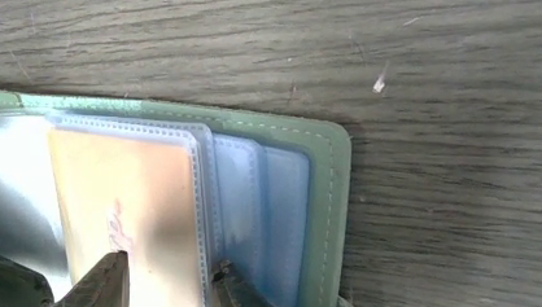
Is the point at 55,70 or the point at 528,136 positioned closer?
the point at 528,136

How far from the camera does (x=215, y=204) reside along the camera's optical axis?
0.139m

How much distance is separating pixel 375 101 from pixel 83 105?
84 mm

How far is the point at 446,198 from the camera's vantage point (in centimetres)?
12.1

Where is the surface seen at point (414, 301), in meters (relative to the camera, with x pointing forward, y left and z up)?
(0.131, -0.032, -0.034)

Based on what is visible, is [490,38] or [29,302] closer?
[490,38]

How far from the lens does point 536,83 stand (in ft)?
0.357

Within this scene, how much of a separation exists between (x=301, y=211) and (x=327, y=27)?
4.1 cm

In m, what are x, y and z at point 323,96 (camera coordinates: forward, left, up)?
(0.127, -0.011, 0.012)

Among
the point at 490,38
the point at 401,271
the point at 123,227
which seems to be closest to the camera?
the point at 490,38

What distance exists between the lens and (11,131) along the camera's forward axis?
16.3 centimetres

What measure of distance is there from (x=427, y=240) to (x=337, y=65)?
42 mm

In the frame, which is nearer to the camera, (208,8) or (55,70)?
(208,8)

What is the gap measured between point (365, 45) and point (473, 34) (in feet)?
0.065

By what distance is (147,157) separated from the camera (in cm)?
14.1

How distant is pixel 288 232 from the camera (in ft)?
0.443

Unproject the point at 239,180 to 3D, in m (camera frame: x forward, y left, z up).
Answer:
(0.135, 0.008, -0.007)

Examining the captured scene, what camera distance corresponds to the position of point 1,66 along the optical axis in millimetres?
173

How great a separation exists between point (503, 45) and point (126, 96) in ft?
0.300

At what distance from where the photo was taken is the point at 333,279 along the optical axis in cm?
13.5

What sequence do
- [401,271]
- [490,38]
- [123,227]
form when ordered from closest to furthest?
[490,38] < [401,271] < [123,227]

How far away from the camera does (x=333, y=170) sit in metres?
0.129
